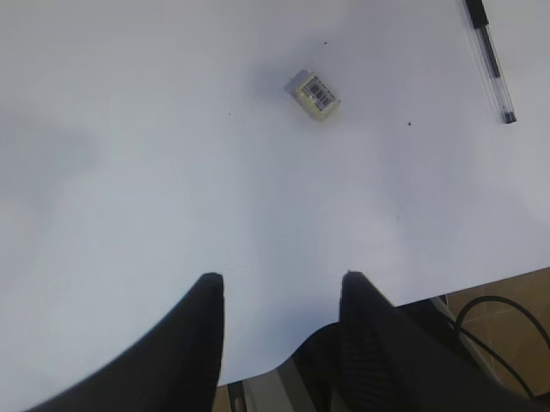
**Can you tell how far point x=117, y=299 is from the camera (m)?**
0.315 m or so.

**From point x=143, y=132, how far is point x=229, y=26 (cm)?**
Close to 10.3 cm.

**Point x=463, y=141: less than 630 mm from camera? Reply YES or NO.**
YES

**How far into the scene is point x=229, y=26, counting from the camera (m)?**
I'd estimate 0.320 m.

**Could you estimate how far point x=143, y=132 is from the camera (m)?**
Maybe 0.313 m.

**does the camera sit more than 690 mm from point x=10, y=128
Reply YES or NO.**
NO

